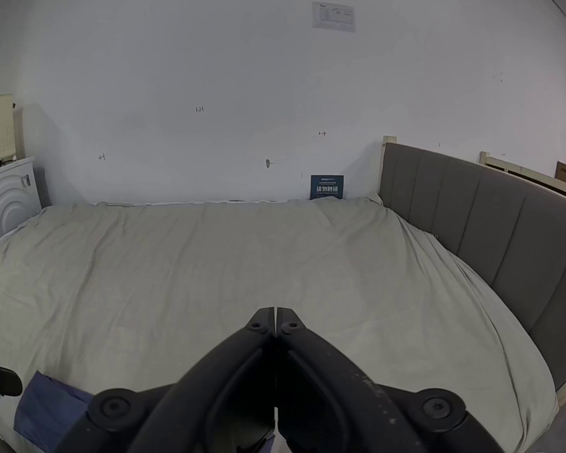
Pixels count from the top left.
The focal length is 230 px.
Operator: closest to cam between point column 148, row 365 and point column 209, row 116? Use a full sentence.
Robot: Between point column 148, row 365 and point column 209, row 116, the lens is nearest to point column 148, row 365.
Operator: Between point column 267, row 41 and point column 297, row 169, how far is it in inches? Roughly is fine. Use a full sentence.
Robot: In the real scene, point column 297, row 169 and point column 267, row 41 are separated by 27 inches, point to point.
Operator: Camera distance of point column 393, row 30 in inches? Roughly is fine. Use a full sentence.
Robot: Looking through the camera, point column 393, row 30 is about 34 inches away.
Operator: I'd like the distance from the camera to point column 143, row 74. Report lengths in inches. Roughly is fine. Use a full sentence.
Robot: Seen from the camera, point column 143, row 74 lies at a depth of 35 inches.
